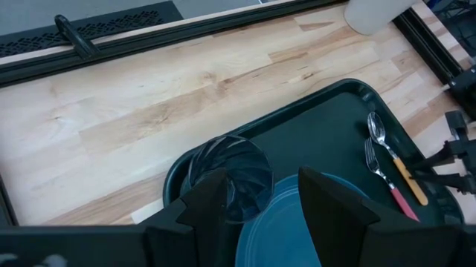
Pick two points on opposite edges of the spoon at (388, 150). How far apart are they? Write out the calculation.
Physical size ~ 18.9 cm
Edges: (368, 115), (420, 203)
Apparent size = sqrt((420 - 368)**2 + (203 - 115)**2) = 102 px
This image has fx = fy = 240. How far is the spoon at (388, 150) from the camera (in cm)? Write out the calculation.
Distance from the camera = focal length * physical size / apparent size = 240 * 18.9 / 102 = 44.5 cm
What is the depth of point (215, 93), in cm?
40.6
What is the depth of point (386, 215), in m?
0.062
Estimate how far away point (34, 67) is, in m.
0.326
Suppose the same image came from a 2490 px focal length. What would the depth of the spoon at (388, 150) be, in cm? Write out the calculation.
Distance from the camera = focal length * physical size / apparent size = 2490 * 18.9 / 102 = 461.4 cm
